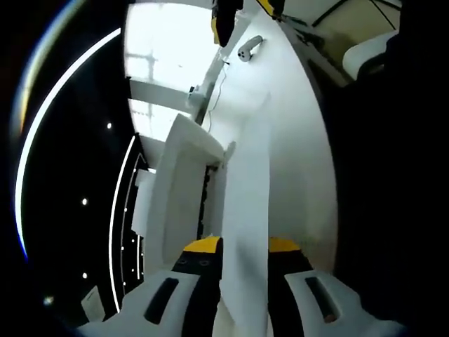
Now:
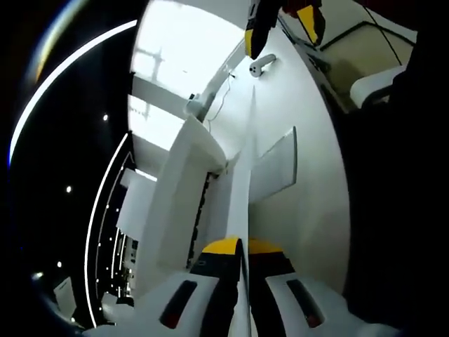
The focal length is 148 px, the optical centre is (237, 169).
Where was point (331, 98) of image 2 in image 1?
[321, 73]
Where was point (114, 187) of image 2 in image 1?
[129, 189]
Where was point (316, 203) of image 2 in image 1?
[303, 196]
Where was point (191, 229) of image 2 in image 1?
[196, 224]
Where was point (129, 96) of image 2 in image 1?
[129, 100]
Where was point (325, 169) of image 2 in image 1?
[312, 156]
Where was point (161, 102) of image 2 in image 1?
[162, 100]
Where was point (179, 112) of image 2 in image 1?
[182, 107]
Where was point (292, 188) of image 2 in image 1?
[280, 178]
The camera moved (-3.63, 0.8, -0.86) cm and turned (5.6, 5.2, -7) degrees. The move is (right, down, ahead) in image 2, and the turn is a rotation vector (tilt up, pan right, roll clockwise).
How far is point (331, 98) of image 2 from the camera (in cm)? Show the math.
Match in image 1: (321, 73)
Lens distortion: too large to triangulate
Depth by eye ≈ 19.3 cm
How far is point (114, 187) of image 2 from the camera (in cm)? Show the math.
Match in image 1: (129, 189)
Lens distortion: too large to triangulate
Depth by eye ≈ 377.0 cm
